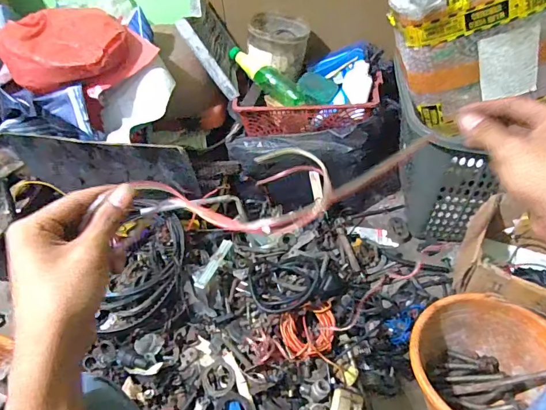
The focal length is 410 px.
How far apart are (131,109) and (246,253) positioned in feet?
1.313

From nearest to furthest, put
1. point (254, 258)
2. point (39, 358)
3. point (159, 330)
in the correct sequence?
point (39, 358), point (159, 330), point (254, 258)

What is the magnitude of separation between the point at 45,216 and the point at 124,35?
59.9 centimetres

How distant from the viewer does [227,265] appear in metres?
0.897

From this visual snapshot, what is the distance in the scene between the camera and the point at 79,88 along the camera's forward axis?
0.771 meters

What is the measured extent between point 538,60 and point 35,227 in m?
0.847

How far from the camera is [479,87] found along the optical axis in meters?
0.791

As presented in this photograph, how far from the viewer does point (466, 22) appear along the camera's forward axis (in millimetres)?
702

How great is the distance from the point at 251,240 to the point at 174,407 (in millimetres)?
395

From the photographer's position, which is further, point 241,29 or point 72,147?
point 241,29

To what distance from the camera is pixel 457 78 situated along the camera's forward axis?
30.86 inches

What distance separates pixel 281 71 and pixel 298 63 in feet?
0.240

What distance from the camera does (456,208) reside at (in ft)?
2.922

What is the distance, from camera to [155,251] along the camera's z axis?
873 millimetres

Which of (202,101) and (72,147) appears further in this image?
(202,101)

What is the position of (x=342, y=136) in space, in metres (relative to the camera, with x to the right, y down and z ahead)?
(0.159, -0.156, 0.943)

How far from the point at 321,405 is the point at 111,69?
766 millimetres

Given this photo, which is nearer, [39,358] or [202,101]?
[39,358]

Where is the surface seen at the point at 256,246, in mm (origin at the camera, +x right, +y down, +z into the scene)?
(-39, 100, 993)

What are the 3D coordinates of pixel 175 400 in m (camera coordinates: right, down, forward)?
(-0.179, 0.359, 0.757)

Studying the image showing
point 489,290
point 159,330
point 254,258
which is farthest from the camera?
point 254,258

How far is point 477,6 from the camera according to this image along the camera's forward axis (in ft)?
2.222

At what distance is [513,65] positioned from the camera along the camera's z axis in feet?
2.493
